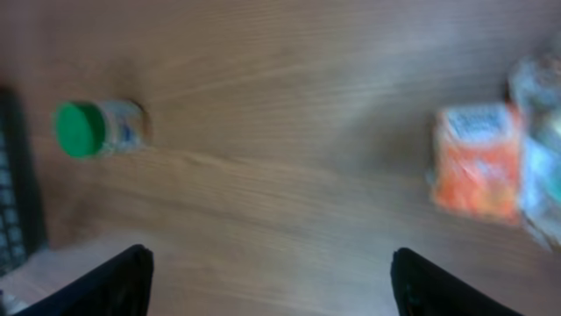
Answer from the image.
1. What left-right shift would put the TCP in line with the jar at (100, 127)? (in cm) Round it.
Left by 21 cm
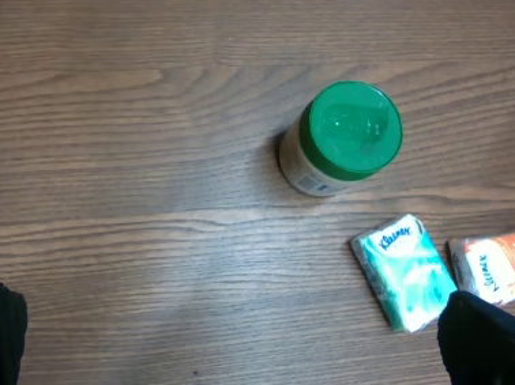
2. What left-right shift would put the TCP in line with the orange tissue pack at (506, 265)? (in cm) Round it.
Right by 21 cm
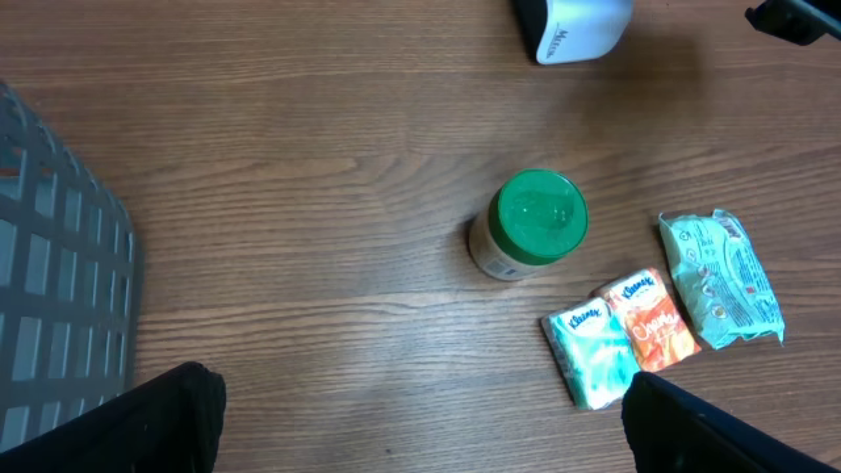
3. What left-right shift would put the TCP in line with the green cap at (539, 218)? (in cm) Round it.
Right by 8 cm
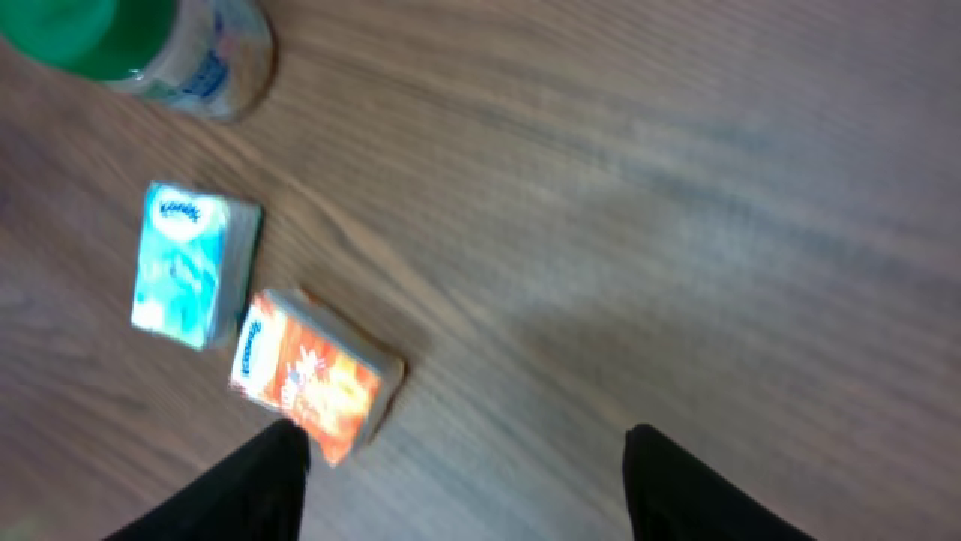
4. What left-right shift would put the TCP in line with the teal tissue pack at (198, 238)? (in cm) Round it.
Left by 13 cm
